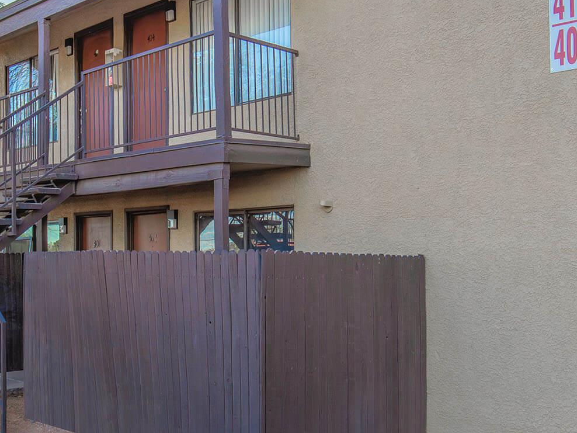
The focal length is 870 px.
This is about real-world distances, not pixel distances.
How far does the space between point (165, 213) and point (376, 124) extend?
3.92m

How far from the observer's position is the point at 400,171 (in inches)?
318

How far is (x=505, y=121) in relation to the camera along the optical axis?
7.31 m

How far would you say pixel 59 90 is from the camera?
13.4 metres

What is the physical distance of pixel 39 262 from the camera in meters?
8.80

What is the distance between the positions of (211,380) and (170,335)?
25.3 inches

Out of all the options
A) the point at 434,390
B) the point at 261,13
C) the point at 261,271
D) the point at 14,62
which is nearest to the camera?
the point at 261,271

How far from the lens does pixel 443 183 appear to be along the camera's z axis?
775cm

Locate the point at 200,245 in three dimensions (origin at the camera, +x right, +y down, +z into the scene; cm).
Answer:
(-107, 34, 1054)

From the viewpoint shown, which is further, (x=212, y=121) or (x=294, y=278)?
(x=212, y=121)

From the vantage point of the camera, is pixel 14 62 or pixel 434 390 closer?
pixel 434 390

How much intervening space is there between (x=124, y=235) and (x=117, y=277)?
4.27 metres

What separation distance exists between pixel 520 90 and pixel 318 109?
7.52 feet

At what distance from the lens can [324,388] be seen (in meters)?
6.77

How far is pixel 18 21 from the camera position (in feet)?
38.6

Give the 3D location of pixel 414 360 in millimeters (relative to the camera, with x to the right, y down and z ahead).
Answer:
(1089, 1239, 7717)

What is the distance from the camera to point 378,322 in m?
7.28

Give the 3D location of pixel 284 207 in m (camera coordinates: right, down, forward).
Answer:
(-0.05, -0.11, 9.27)

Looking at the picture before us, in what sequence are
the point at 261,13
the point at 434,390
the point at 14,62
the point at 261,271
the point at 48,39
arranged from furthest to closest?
the point at 14,62 → the point at 48,39 → the point at 261,13 → the point at 434,390 → the point at 261,271

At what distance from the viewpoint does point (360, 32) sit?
333 inches

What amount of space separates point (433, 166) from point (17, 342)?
265 inches

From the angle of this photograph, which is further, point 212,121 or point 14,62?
point 14,62

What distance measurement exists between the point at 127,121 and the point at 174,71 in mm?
1140
